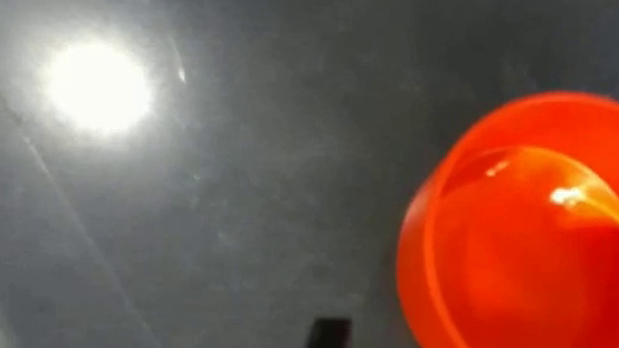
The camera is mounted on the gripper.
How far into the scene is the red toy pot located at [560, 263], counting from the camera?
Approximately 0.226 m
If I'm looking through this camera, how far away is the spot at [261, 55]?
Approximately 0.239 m
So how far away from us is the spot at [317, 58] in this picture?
Approximately 0.238 m
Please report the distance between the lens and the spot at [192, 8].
Approximately 0.241 m
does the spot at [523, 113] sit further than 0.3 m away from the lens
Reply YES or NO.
NO
